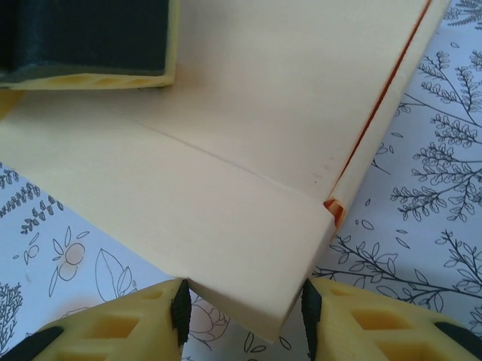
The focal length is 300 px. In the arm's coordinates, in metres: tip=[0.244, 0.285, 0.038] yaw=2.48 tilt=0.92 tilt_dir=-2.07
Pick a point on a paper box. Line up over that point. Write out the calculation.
Paper box: at (224, 174)
Spot straight below the gripper: (246, 292)
Gap right in the image ≈ -0.003 m
Gap up in the image ≈ 0.035 m
Image right, in the arm's axes = (cos(yaw), sin(yaw)) = (cos(2.48), sin(2.48)) = (-0.789, 0.614)
Image up, in the arm's axes = (-sin(yaw), cos(yaw)) = (-0.614, -0.789)
Move = gap right × image right + gap up × image up = -0.003 × (-0.789, 0.614) + 0.035 × (-0.614, -0.789) = (-0.019, -0.029) m
Goal = tip + move = (0.244, 0.285) + (-0.019, -0.029) = (0.225, 0.256) m
Distance to move = √((-0.019)² + (-0.029)²) = 0.035 m
Lined up already (within 0.02 m)? 0.035 ≥ 0.02, so no
